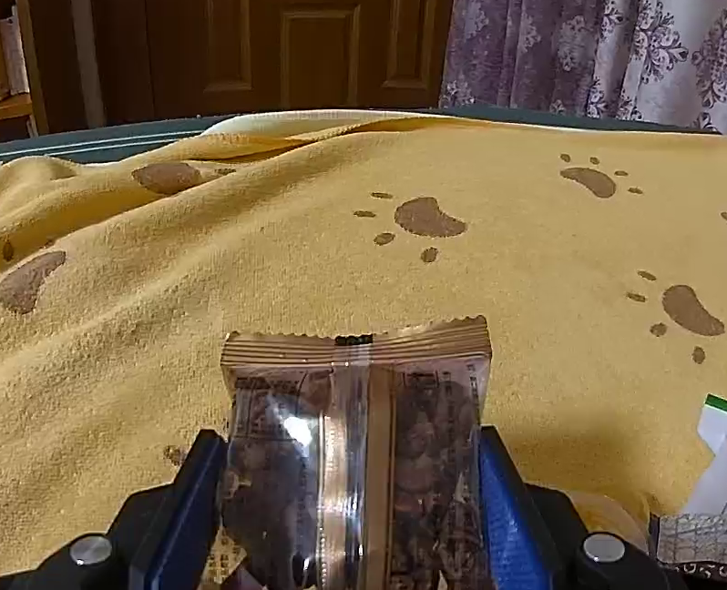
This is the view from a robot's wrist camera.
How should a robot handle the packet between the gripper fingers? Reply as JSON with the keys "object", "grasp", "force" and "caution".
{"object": "shiny sealed packet with dark contents", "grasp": "hold it by both sides, with one finger on each side", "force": "gentle but firm", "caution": "avoid squeezing hard, which could burst the seal or crush the contents"}
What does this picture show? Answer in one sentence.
A gripper with black and blue fingers is at a shiny sealed packet with dark contents, over a yellow cloth printed with brown paw prints.
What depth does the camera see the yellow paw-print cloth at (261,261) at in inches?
11.1
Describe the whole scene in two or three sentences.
A yellow cloth with brown paw prints is spread over a surface with a dark green edge, and a clear and brown sealed packet sits between two gripper fingers in the foreground. Behind it are a brown wooden panelled door or cabinet and a purple and white curtain with a floral pattern. Parts of a few other items show at the lower right edge.
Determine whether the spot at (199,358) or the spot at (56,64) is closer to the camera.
spot at (199,358)
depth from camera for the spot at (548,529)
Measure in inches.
3.3
